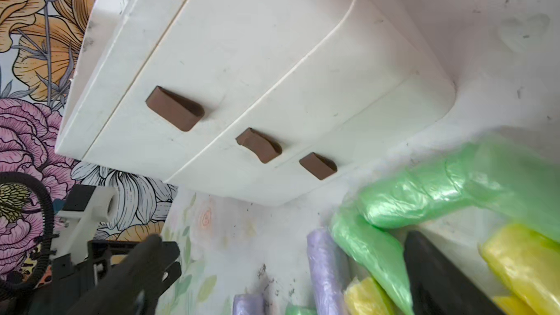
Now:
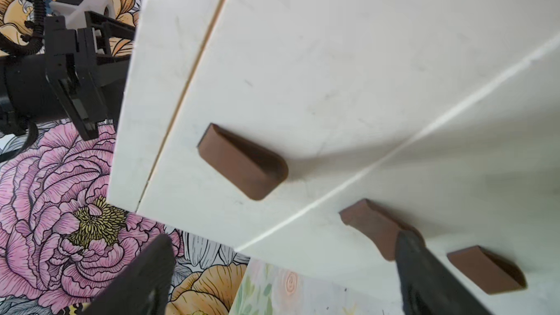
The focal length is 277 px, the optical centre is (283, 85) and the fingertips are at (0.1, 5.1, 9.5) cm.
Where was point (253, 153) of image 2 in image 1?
[184, 103]
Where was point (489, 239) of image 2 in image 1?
[318, 144]
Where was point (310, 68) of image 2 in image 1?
[219, 56]
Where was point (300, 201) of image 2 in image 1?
[212, 133]
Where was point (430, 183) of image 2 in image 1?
[282, 115]
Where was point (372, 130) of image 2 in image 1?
[248, 87]
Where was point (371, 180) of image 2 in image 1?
[252, 116]
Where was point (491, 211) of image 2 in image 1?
[315, 128]
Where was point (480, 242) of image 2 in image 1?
[313, 149]
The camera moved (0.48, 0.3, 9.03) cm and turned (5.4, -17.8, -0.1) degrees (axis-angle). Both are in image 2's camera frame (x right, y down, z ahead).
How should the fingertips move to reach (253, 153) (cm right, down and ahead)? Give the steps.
Match in image 1: (184, 103)
Lens distortion: small
Without the rotation = (184, 103) rotated by (-5.4, 17.8, 0.1) degrees = (273, 128)
Parallax in y = 128 - 153 = -25 px
Pixels from centre = 128 - 85 = 43 px
Depth = (focal length · move down - pixels from centre · move ahead) / parallax = (277 · 0.3 - 43 · 9.03) / (-25) = (83.1 - 388.29) / (-25) = -305.19 / (-25) = 12.2 cm
Right of the camera ≈ -1.3 cm
Down from the camera ≈ 2.8 cm
From the fingertips = (right, down, depth) - fingertips = (-1.3, 2.8, 12.2) - (0.1, 5.1, 9.5) = (-1.4, -2.3, 2.7) cm
Would the fingertips close on that exact spot? no
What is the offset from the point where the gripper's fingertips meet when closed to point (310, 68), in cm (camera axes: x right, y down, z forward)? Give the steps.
Match in image 1: (219, 56)
Lens distortion: small, but non-square pixels can throw off triangulation
Depth by eye ≈ 8.0 cm
Right of the camera = (x - centre x) · depth / focal length = (310 - 283) · 8.0 / 277 = 0.8 cm
Down from the camera = (y - centre y) · depth / focal length = (68 - 85) · 8.0 / 277 = -0.5 cm
From the fingertips = (right, down, depth) - fingertips = (0.8, -0.5, 8.0) - (0.1, 5.1, 9.5) = (0.7, -5.6, -1.5) cm
Would the fingertips close on that exact spot? no
